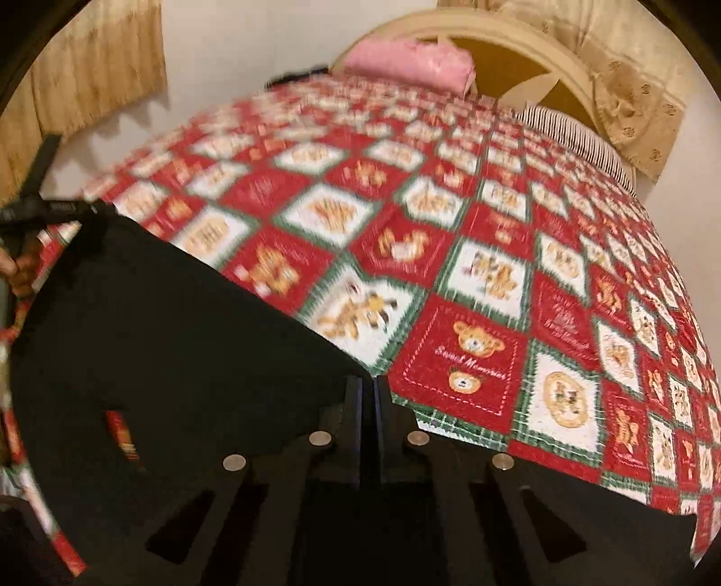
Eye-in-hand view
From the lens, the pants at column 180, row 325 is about 177 mm away.
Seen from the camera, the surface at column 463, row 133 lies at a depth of 546 mm.
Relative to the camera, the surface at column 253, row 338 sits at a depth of 174 mm.
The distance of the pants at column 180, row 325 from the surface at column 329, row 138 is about 416 mm.
